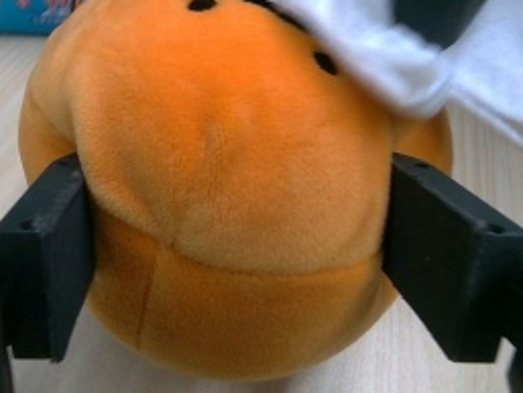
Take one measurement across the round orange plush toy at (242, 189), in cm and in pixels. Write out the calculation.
Real span ≈ 9.0 cm
Edge pixels: (69, 20), (375, 319)
Span in pixels = √((375 − 69)² + (319 − 20)²) = 428 px
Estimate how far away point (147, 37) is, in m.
0.081
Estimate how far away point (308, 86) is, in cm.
7.6
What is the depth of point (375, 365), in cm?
14.4
